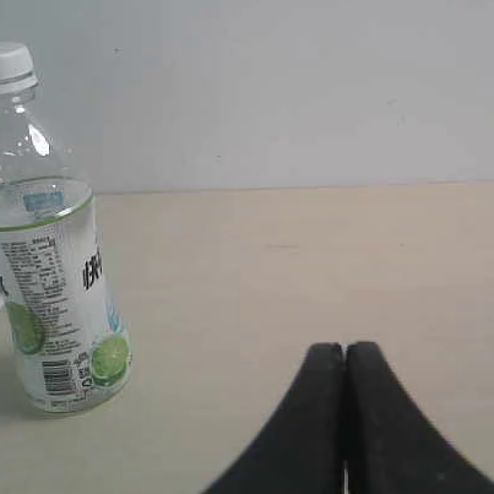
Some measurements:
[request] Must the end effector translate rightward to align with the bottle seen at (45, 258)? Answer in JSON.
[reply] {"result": false}
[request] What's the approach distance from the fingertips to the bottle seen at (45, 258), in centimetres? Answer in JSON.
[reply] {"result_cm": 20.4}
